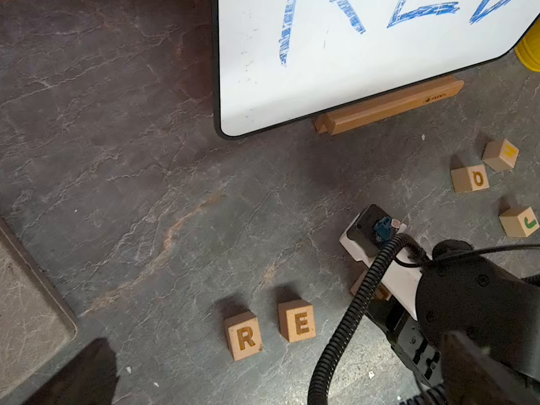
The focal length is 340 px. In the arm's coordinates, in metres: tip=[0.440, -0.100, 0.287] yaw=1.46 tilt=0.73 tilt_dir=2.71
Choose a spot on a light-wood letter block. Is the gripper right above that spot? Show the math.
Light-wood letter block: at (243, 333)
Going straight down, the gripper lands at: (206, 272)
Offset right in the picture ≈ 0.035 m
Offset up in the picture ≈ -0.051 m
Picture right, in the arm's axes = (cos(yaw), sin(yaw)) = (cos(1.46), sin(1.46)) = (0.111, 0.994)
Picture up, in the arm's axes = (-sin(yaw), cos(yaw)) = (-0.994, 0.111)
Move = offset right × picture right + offset up × picture up = 0.035 × (0.111, 0.994) + (-0.051) × (-0.994, 0.111) = (0.055, 0.029) m
New position = tip + move = (0.440, -0.100) + (0.055, 0.029) = (0.495, -0.071) m
Length of the move = √(0.055² + 0.029²) = 0.062 m
Lined up (within 0.02 m)? 0.062 ≥ 0.02, so no
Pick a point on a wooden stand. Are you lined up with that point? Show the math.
Wooden stand: at (403, 100)
Going straight down, the gripper lands at: (206, 272)
Offset right in the picture ≈ 0.210 m
Offset up in the picture ≈ 0.178 m
Picture right, in the arm's axes = (cos(yaw), sin(yaw)) = (cos(1.46), sin(1.46)) = (0.111, 0.994)
Picture up, in the arm's axes = (-sin(yaw), cos(yaw)) = (-0.994, 0.111)
Move = offset right × picture right + offset up × picture up = 0.210 × (0.111, 0.994) + 0.178 × (-0.994, 0.111) = (-0.154, 0.228) m
New position = tip + move = (0.440, -0.100) + (-0.154, 0.228) = (0.286, 0.128) m
Length of the move = √((-0.154)² + 0.228²) = 0.275 m
Lined up (within 0.02 m)? 0.275 ≥ 0.02, so no
